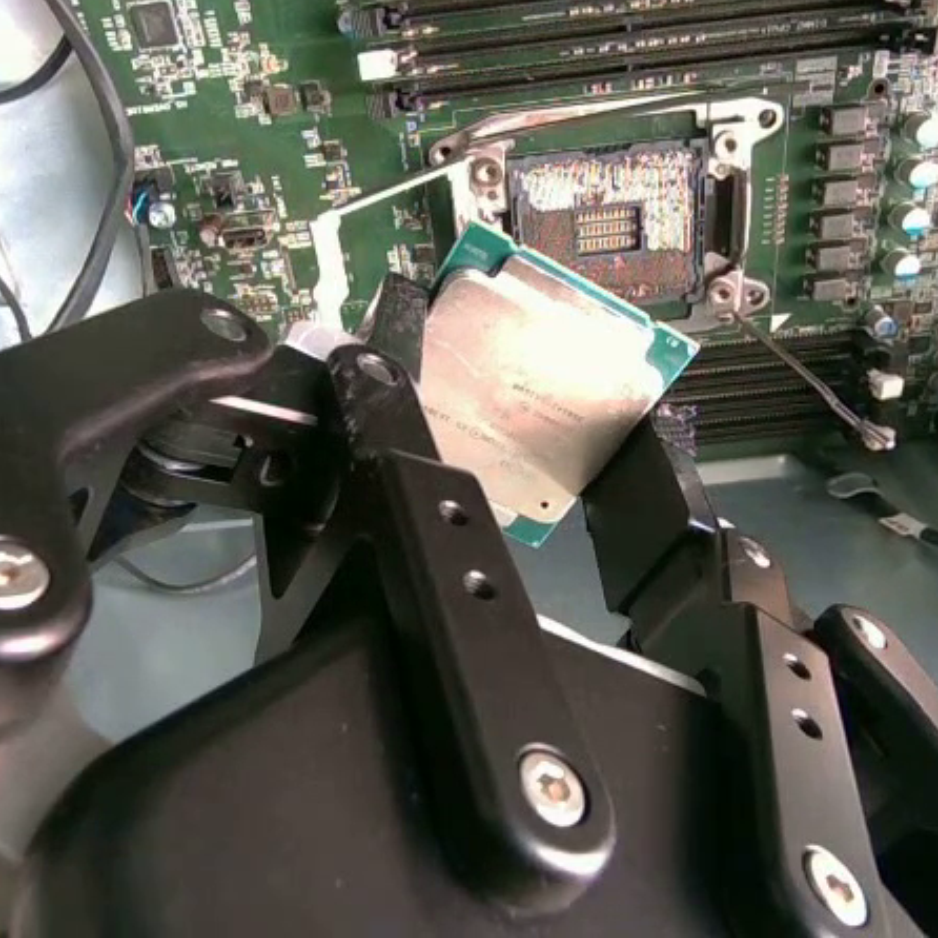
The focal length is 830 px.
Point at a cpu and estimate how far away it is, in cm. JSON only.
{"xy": [543, 379], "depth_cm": 14.3}
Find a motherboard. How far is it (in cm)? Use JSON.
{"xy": [219, 99], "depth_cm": 23.6}
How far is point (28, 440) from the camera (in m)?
0.076
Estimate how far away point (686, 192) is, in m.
0.249
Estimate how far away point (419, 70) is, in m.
0.226
